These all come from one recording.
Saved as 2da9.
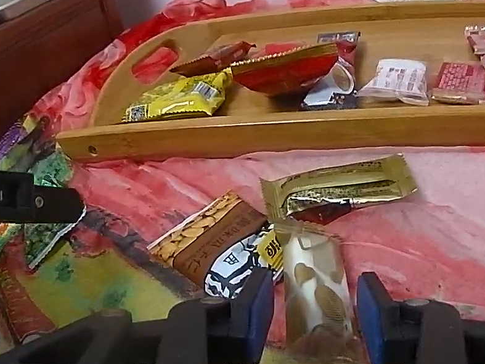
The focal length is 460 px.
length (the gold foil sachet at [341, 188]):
76 mm
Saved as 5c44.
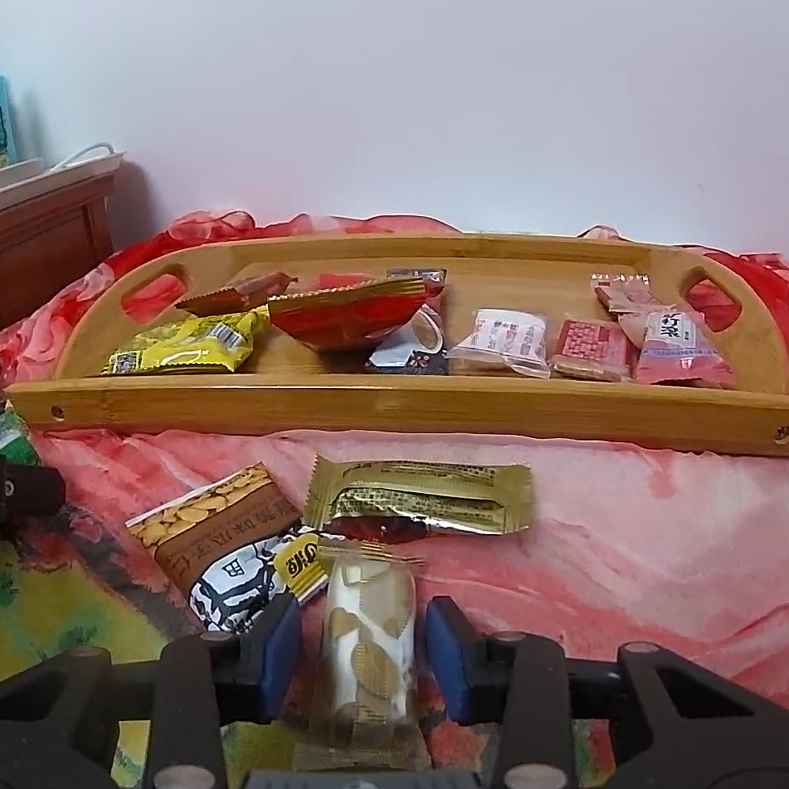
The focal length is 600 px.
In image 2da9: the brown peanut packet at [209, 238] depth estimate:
216 mm
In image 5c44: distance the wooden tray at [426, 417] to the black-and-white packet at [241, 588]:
101 mm
